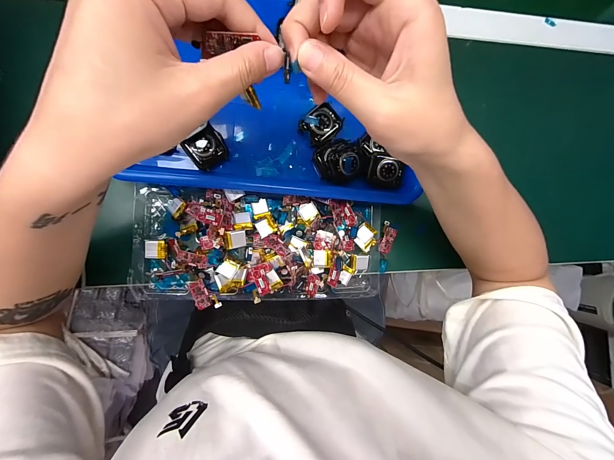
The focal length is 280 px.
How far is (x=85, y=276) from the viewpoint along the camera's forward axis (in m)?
0.291

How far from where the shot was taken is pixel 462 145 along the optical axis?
0.170m

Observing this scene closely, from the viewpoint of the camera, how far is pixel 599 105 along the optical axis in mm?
388

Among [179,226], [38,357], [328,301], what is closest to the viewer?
[38,357]

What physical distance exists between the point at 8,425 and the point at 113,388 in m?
0.651

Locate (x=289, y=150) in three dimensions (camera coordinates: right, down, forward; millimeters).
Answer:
(-19, -86, 302)

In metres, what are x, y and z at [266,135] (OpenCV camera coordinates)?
(-0.044, -0.103, 0.303)

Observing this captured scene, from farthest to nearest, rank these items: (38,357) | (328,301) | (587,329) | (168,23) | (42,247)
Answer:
(587,329) → (328,301) → (38,357) → (42,247) → (168,23)

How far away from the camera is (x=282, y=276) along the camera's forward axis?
30.6 centimetres

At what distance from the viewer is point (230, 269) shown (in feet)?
0.971

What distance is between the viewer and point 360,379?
0.276 metres

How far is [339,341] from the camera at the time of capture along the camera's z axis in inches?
13.04

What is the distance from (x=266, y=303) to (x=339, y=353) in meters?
0.126

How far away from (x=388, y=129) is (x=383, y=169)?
158 millimetres

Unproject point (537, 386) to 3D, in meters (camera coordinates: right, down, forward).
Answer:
(0.164, 0.112, 0.199)

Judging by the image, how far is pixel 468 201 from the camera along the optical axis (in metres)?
0.211

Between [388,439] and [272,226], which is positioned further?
[272,226]

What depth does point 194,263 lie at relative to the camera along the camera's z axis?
0.282 m

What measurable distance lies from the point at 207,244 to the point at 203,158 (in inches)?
3.47

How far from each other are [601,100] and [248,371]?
58.0 centimetres

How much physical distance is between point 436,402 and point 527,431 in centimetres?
6.3

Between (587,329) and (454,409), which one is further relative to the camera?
(587,329)
